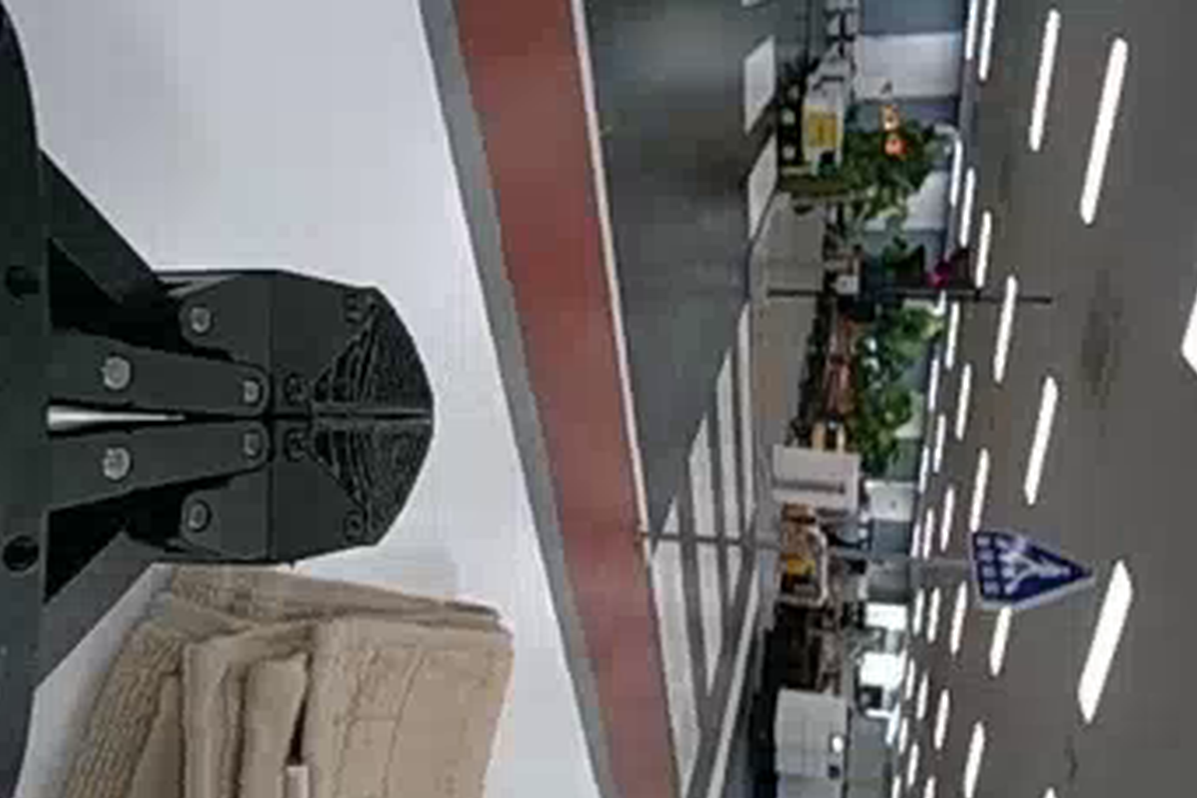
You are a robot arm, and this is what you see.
**Compute the depth of the blue sign in camera coordinates.
[A] 18.6 feet [B] 10.6 feet**
[B] 10.6 feet

**Let's figure out how wide the blue sign is.
[A] 1.5 feet [B] 0.7 feet [C] 0.5 feet [D] 1.0 feet**
[A] 1.5 feet

